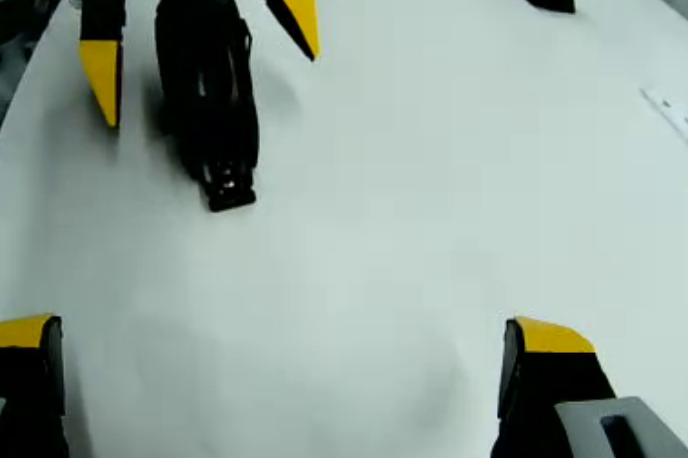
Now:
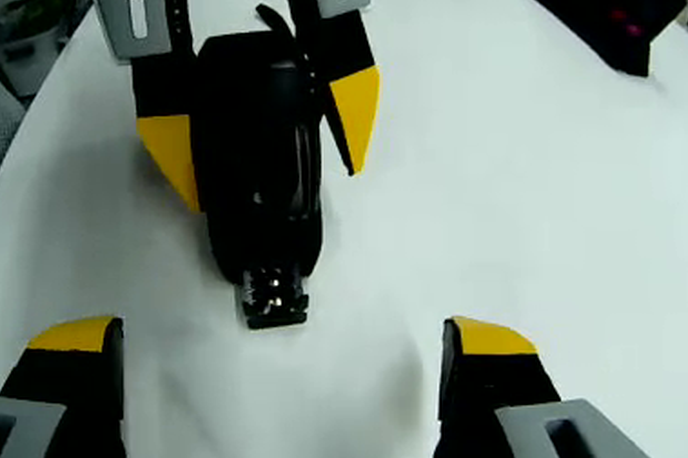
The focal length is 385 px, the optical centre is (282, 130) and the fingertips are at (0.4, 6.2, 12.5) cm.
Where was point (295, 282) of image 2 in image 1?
[243, 169]
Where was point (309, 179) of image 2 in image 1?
[242, 82]
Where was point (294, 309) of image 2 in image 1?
[245, 191]
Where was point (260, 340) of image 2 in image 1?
[220, 221]
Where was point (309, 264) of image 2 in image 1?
[253, 156]
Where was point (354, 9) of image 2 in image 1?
out of view
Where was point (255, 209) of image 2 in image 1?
[201, 102]
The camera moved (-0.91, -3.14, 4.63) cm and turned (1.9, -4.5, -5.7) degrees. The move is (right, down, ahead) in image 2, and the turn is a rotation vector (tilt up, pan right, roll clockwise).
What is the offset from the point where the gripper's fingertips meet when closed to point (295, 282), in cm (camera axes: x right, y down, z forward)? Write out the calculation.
In image 1: (243, 169)
Lens distortion: small
Without the rotation = (243, 169) rotated by (-1.9, 4.5, 5.7) degrees = (269, 179)
Parallax in y = 179 − 282 = -103 px
Pixels from centre = 179 − 130 = 49 px
Depth = (focal length × move down − pixels from centre × move ahead) ÷ parallax = (385 × (-3.14) − 49 × 4.63) ÷ (-103) = (-1208.9 − 226.87) ÷ (-103) = -1435.77 ÷ (-103) = 13.9 cm
Right of the camera ≈ 0.5 cm
Down from the camera ≈ 5.8 cm
From the fingertips = (right, down, depth) − fingertips = (0.5, 5.8, 13.9) − (0.4, 6.2, 12.5) = (0.1, -0.4, 1.4) cm
Between the fingers? maybe
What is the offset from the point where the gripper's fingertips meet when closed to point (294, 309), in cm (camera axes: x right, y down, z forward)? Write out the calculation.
In image 1: (245, 191)
Lens distortion: too large to triangulate
Depth by eye ≈ 14.3 cm
Right of the camera ≈ 0.5 cm
Down from the camera ≈ 7.2 cm
From the fingertips = (right, down, depth) − fingertips = (0.5, 7.2, 14.3) − (0.4, 6.2, 12.5) = (0.1, 1.0, 1.8) cm
Between the fingers? no
